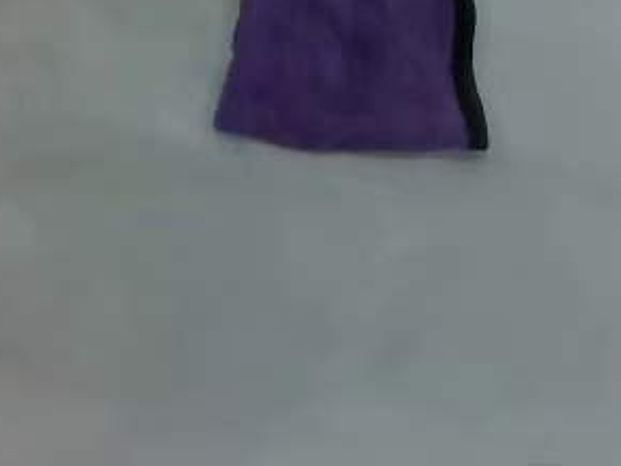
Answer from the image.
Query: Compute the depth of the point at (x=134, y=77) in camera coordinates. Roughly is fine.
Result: 22 in
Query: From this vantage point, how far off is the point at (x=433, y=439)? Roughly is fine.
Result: 19 in
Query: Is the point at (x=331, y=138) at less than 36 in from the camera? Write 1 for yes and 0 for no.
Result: 1
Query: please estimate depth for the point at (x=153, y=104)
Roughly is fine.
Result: 22 in
